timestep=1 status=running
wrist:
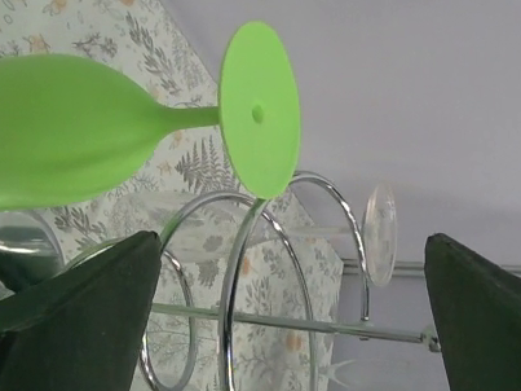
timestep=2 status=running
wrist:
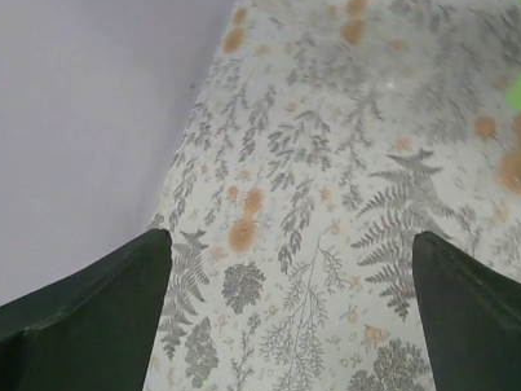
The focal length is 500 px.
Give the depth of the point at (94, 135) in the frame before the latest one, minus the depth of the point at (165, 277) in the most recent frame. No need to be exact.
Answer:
3 inches
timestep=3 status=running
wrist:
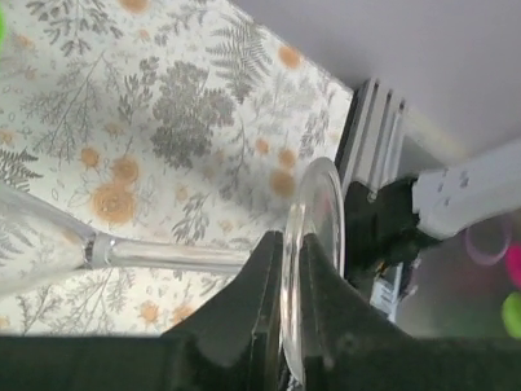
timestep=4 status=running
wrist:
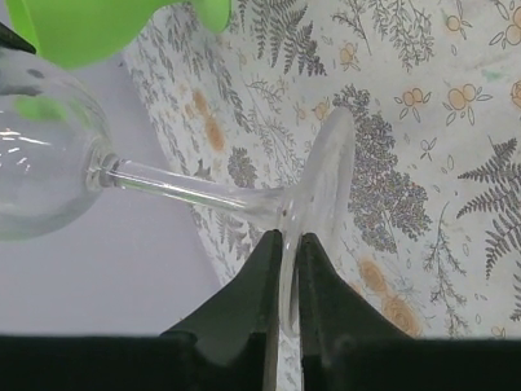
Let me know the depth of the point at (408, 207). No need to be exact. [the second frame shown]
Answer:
Approximately 18 inches
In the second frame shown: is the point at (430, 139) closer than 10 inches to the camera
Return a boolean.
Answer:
False
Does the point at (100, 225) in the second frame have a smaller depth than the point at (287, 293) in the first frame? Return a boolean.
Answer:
True
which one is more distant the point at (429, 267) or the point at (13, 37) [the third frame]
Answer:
The point at (429, 267)
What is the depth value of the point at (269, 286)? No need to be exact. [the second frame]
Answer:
Approximately 21 inches
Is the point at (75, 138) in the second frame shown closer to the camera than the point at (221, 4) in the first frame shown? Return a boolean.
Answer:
False
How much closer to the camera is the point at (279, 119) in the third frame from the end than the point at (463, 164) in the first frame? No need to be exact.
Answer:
5 inches
